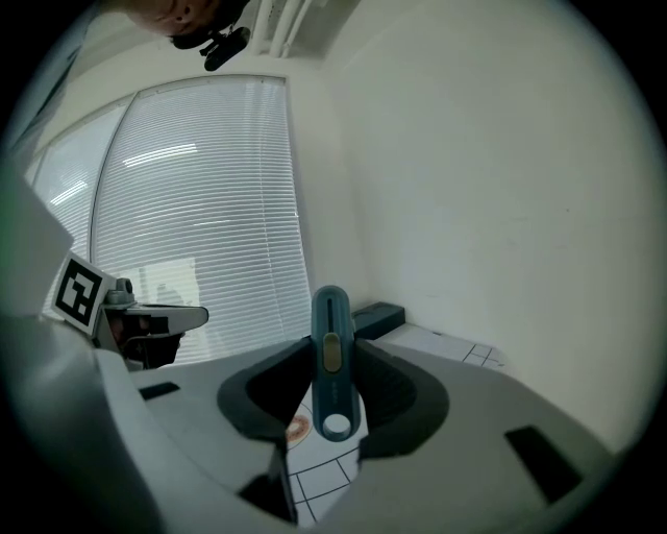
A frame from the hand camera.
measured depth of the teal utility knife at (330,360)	0.092 m
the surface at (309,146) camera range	0.694 m
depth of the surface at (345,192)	0.766 m
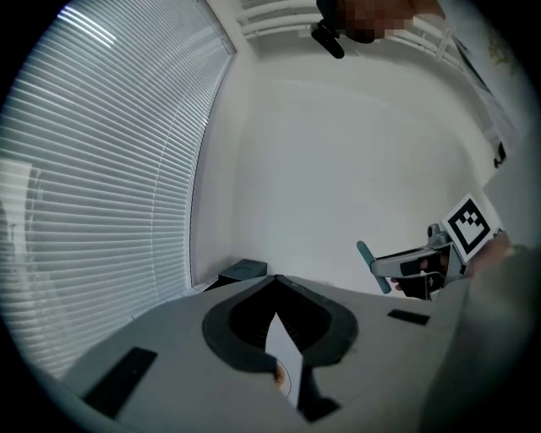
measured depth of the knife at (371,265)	0.174 m
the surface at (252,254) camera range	0.707 m
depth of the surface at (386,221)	0.521 m
